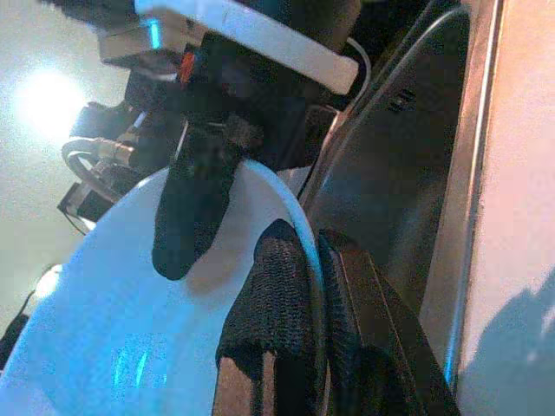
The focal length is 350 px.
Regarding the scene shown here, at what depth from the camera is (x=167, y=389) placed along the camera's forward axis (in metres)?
0.151

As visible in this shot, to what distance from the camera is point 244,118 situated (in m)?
0.117

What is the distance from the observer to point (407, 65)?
1.337 feet

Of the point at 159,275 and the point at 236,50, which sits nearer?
the point at 236,50

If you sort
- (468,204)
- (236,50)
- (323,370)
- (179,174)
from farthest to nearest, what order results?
(468,204)
(179,174)
(236,50)
(323,370)

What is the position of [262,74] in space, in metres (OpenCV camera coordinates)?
(-0.005, -0.042, 0.108)

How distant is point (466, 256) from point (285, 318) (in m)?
0.103

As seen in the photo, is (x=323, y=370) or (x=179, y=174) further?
(x=179, y=174)

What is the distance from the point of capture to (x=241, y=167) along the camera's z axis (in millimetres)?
120

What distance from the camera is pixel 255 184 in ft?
0.391

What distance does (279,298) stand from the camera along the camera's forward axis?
0.068 metres

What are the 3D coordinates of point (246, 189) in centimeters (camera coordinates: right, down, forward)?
(-1.1, -0.7, 12.3)

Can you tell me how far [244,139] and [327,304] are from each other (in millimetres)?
66

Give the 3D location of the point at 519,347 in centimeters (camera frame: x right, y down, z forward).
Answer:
(7.2, 4.1, 10.3)

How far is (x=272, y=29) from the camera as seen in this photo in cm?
9.7

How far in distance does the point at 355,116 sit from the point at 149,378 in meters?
0.465

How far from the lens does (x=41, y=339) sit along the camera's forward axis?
0.156 metres

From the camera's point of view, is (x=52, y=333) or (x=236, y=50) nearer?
(x=236, y=50)

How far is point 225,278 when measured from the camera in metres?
0.148

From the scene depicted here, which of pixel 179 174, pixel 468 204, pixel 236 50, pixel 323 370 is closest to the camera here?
pixel 323 370

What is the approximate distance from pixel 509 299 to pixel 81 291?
0.584 feet

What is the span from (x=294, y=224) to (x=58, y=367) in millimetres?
136

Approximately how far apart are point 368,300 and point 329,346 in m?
0.012
